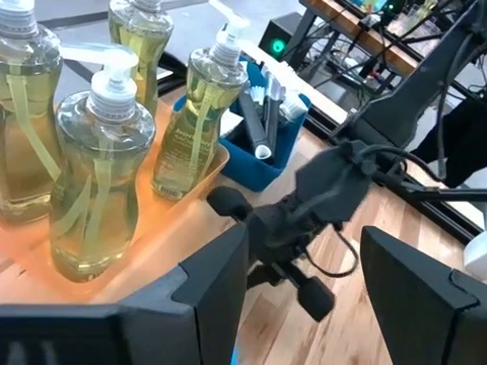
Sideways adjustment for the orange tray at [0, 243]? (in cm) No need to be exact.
Left 29cm
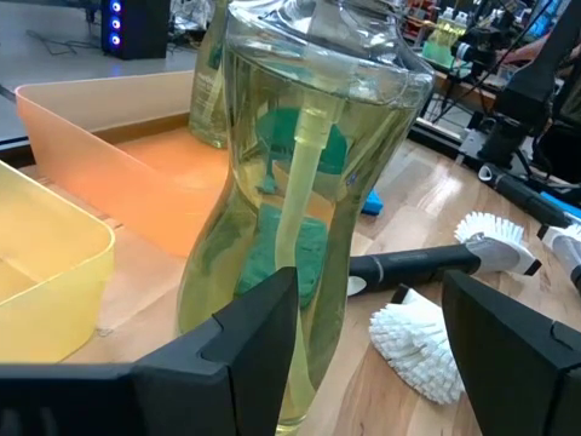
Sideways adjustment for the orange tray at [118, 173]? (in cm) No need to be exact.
Left 18cm
